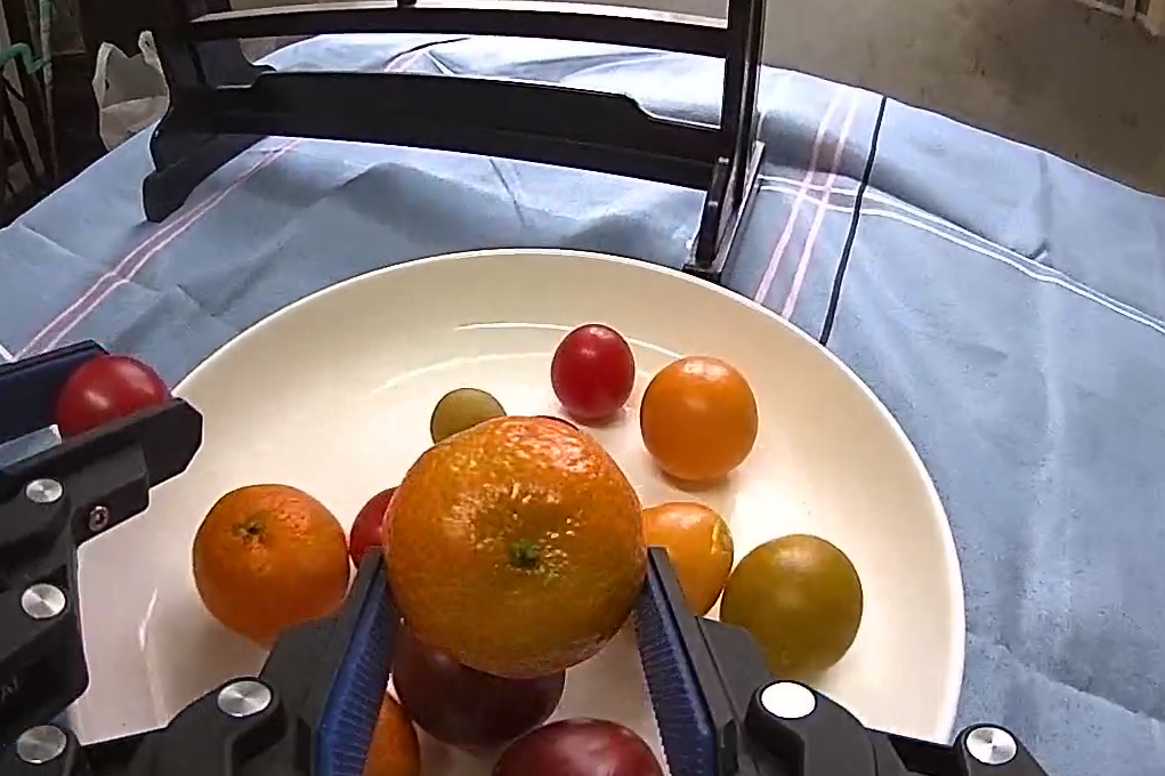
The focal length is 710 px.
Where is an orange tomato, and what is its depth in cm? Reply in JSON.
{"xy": [695, 407], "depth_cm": 20.7}
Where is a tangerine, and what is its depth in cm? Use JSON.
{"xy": [511, 547], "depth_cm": 9.9}
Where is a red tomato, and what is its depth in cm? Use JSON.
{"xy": [593, 366], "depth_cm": 22.9}
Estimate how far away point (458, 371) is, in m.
0.260
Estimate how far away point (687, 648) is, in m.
0.087
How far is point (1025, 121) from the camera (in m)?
0.715
